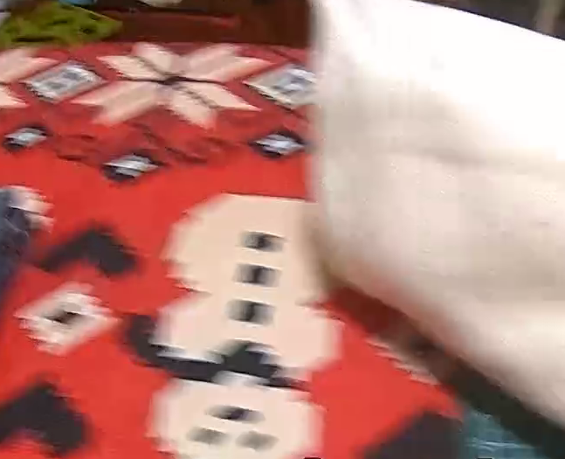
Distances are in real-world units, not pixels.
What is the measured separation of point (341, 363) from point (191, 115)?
159mm

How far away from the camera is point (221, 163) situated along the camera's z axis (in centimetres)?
28.7

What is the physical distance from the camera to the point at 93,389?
20.4cm

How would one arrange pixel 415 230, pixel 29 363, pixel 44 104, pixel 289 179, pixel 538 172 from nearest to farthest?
1. pixel 538 172
2. pixel 415 230
3. pixel 29 363
4. pixel 289 179
5. pixel 44 104

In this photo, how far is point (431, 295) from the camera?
0.619 ft

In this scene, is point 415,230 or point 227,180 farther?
point 227,180

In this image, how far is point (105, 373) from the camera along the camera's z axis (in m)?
0.208

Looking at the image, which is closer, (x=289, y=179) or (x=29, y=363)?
(x=29, y=363)

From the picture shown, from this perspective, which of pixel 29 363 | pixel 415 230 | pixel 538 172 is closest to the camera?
pixel 538 172

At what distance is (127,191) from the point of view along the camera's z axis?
27.4 cm

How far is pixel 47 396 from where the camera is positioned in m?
0.202

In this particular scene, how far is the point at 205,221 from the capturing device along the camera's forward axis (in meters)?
0.260

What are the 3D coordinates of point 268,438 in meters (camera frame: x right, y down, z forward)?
(-0.005, 0.063, 0.191)

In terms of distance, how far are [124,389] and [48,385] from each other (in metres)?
0.027

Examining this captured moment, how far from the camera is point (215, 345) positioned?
216mm

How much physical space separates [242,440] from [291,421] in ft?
0.054

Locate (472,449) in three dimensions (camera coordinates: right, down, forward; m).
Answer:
(0.058, 0.067, 0.186)

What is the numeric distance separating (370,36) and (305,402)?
117 millimetres

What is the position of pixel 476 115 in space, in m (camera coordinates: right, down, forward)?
(0.053, -0.033, 0.176)

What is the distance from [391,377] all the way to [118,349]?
0.093 m

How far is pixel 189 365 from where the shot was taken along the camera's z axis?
0.211 meters

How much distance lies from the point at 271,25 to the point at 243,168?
1.272 metres

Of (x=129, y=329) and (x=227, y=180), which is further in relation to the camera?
(x=227, y=180)
